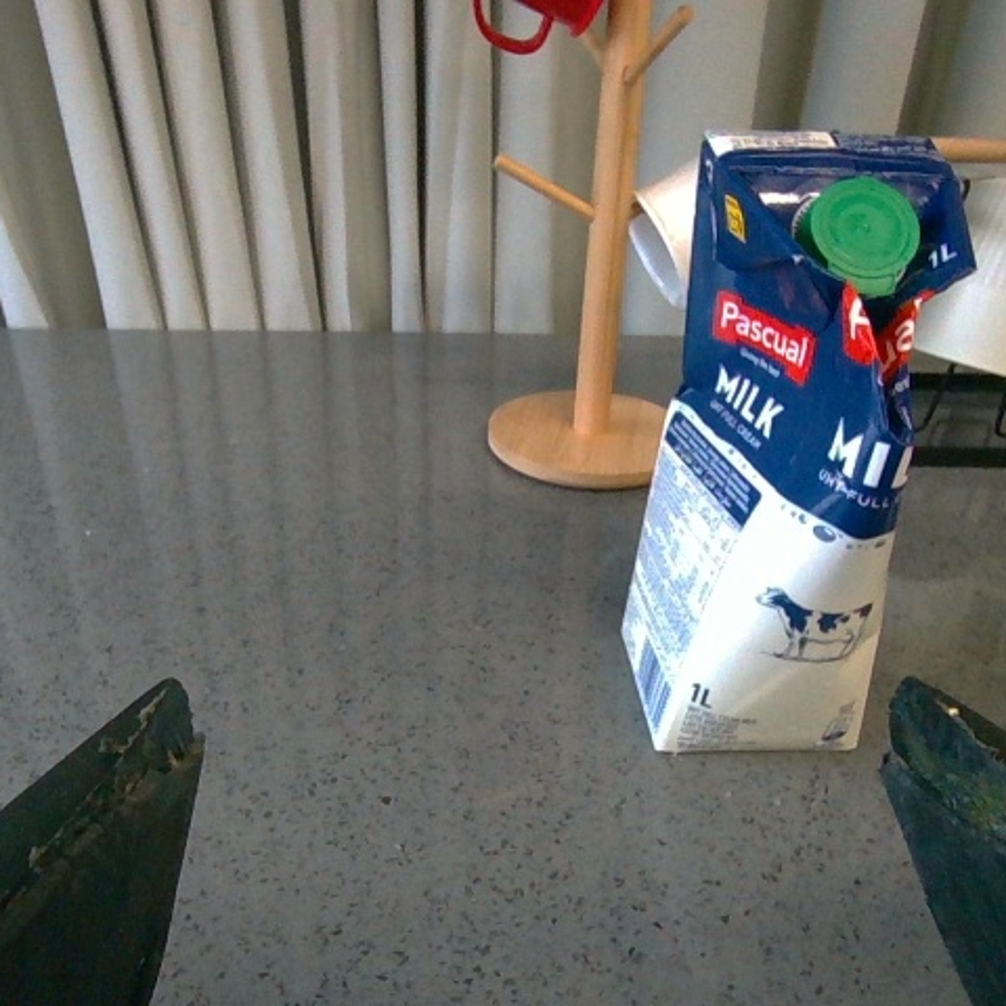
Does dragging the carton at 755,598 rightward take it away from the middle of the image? yes
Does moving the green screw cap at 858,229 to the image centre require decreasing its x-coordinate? yes
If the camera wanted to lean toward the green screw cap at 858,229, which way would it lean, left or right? right
